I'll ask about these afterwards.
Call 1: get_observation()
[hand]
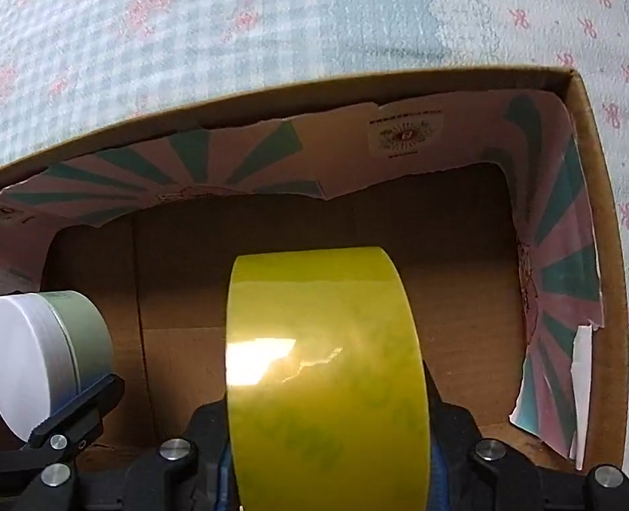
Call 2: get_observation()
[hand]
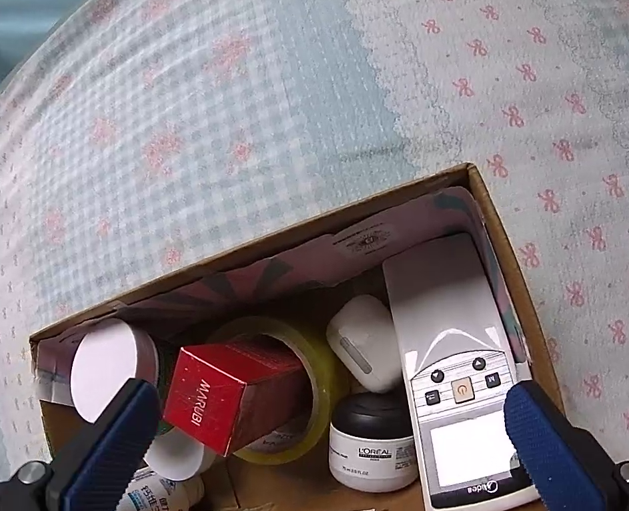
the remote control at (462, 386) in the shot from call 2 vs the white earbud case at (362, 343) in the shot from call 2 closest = the remote control
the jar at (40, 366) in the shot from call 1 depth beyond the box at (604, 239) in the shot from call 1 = 3.6 cm
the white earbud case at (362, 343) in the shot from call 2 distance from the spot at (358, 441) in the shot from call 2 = 5.9 cm
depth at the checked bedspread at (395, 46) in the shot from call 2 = 27.5 cm
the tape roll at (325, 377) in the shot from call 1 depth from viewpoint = 8.4 cm
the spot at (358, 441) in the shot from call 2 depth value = 20.0 cm
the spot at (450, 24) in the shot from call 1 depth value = 20.5 cm
